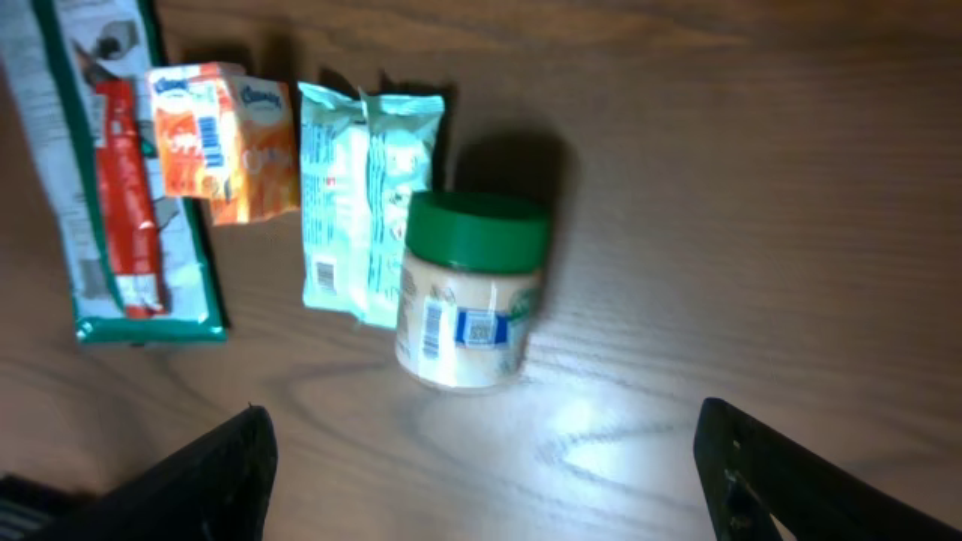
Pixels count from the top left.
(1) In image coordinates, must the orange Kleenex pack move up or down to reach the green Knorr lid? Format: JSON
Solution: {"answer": "down"}
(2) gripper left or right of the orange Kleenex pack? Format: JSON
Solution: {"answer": "right"}
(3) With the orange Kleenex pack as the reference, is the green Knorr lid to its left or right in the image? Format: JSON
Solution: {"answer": "right"}
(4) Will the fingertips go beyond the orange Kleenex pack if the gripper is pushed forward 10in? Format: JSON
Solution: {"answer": true}
